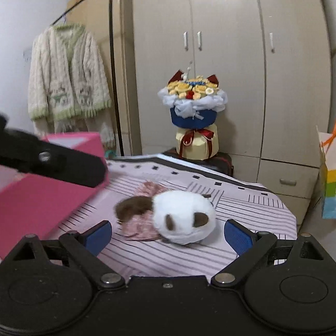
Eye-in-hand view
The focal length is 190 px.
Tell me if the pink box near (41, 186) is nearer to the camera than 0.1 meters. Nope
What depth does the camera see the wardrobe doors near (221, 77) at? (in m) 0.841 meters
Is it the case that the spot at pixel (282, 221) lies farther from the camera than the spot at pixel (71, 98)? Nope
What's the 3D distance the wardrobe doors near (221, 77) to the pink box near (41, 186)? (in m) 0.881 meters
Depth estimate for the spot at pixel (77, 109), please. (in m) 1.058 meters
